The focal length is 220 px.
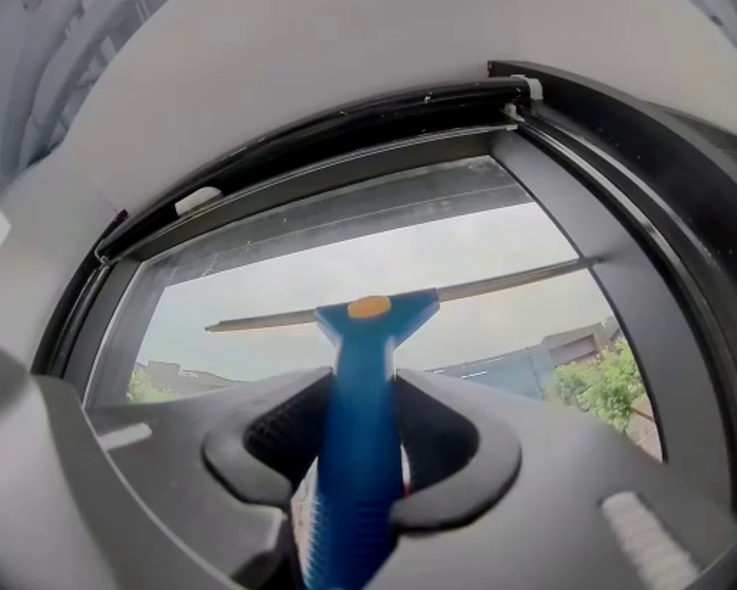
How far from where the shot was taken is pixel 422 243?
0.693 ft

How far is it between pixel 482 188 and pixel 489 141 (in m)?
0.081

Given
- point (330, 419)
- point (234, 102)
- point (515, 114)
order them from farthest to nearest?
point (234, 102), point (515, 114), point (330, 419)

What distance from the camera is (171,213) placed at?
22.5cm

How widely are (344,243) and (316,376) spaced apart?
0.577ft

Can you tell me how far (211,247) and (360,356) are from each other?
0.359 metres

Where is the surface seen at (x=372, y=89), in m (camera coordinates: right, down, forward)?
(0.006, -0.301, 0.237)

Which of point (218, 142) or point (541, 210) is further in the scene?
point (218, 142)

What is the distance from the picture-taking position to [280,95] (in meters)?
0.231

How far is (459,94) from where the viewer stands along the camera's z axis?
0.491 feet

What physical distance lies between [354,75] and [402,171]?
165 mm

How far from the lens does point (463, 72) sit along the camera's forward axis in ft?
0.685

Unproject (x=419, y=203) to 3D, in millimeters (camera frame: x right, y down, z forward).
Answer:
(60, -107, 236)

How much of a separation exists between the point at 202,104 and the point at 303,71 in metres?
0.177

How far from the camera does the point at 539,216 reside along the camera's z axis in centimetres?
18.0

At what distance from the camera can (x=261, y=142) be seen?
184mm

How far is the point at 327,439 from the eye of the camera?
0.266ft

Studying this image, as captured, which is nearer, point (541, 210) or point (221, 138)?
point (541, 210)

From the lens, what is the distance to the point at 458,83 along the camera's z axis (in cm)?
14.7

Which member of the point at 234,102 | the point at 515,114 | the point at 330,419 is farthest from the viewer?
the point at 234,102

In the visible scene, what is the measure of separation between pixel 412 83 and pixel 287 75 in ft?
0.615

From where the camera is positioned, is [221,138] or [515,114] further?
[221,138]

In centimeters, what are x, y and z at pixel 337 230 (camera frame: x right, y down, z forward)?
(-3.7, -7.7, 25.1)
